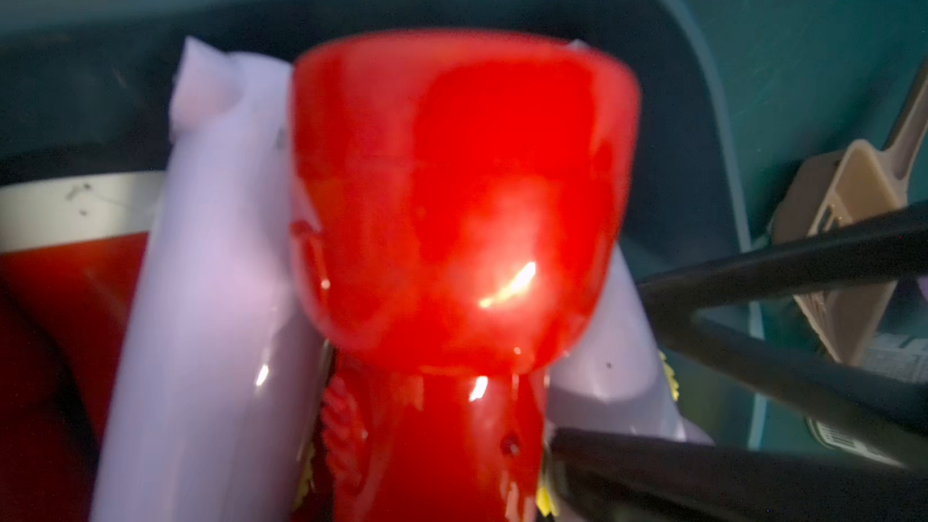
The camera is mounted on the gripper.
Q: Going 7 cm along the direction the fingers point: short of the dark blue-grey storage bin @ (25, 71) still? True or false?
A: false
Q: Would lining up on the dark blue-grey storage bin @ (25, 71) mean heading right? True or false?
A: false
